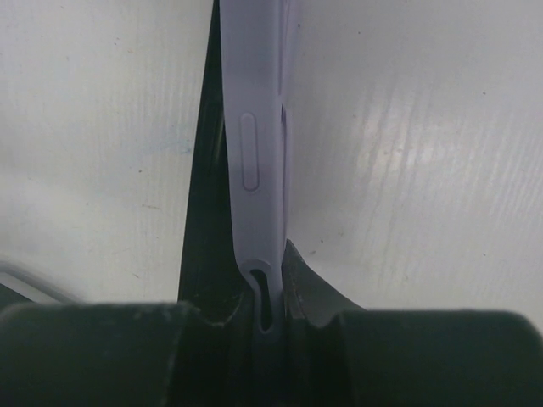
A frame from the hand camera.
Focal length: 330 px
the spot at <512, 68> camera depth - 12.5 cm
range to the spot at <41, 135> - 15.9 cm
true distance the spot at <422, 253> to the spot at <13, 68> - 20.7 cm
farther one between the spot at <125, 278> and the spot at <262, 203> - The spot at <125, 278>
